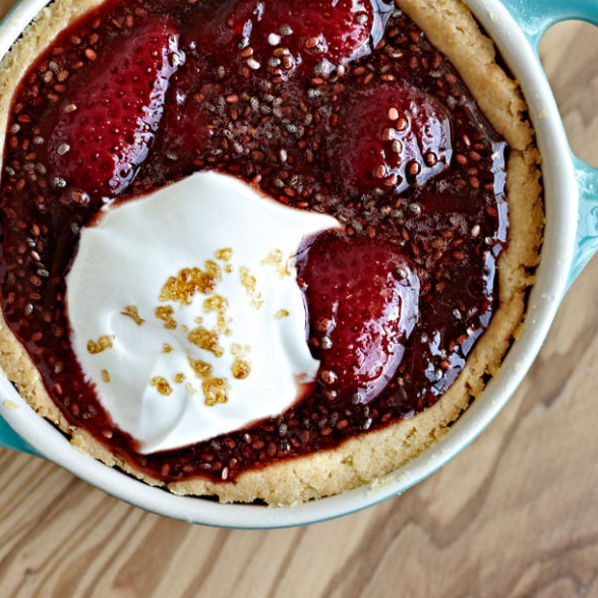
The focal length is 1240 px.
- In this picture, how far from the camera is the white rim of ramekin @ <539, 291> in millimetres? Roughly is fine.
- 212 mm from the camera.
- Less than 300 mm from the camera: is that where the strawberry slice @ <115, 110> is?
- yes
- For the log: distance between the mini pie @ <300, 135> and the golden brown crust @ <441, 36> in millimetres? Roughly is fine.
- The distance is about 30 mm.
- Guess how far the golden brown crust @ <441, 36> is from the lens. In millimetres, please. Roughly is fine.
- Depth: 214 mm.
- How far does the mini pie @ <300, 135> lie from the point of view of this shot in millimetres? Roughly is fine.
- It's 211 mm away.
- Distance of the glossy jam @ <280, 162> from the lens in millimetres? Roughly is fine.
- Maybe 211 mm.
